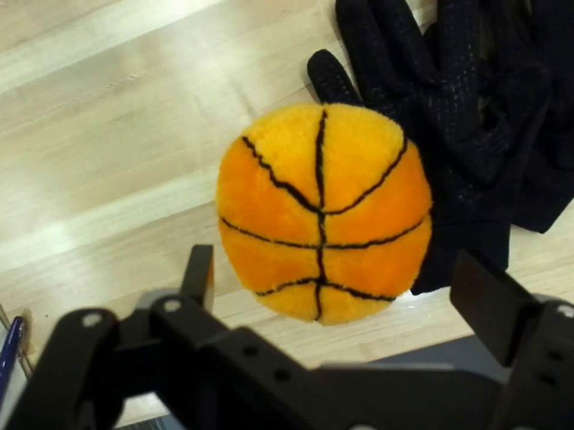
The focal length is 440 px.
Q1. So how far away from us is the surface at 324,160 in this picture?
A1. 22.6 cm

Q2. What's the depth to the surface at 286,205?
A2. 22.7 cm

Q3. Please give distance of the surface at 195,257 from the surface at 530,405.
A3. 9.7 cm

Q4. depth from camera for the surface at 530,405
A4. 7.7 cm

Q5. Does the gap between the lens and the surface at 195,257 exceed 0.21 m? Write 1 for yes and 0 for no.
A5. 0

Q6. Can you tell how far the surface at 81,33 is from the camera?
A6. 30.6 cm

